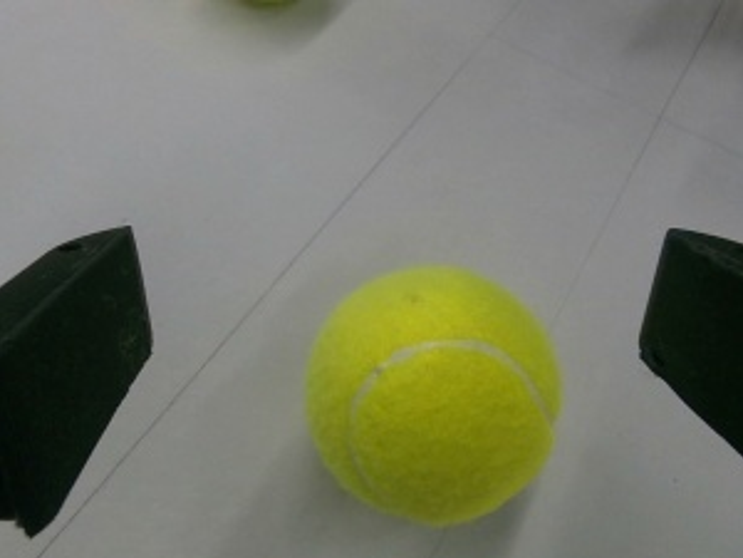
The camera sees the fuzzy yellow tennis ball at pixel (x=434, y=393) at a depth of eleven centimetres.
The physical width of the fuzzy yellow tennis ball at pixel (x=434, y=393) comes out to six centimetres.
